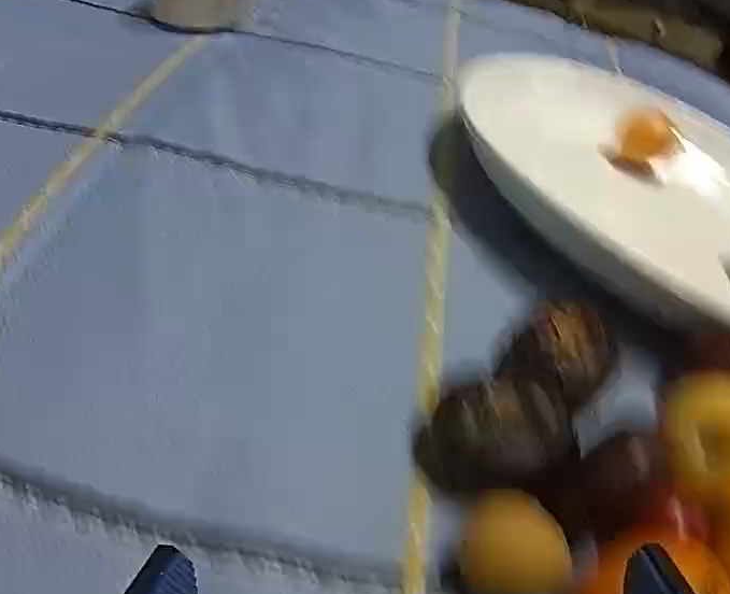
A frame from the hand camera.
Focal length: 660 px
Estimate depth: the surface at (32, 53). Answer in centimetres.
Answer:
33.0 centimetres.
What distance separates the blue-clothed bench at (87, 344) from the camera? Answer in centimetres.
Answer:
19.4 centimetres.
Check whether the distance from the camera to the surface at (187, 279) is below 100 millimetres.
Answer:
No.
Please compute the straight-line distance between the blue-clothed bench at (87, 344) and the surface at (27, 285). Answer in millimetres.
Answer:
37 millimetres.
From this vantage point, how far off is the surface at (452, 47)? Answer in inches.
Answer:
18.5 inches.
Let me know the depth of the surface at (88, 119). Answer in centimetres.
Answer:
29.0 centimetres.
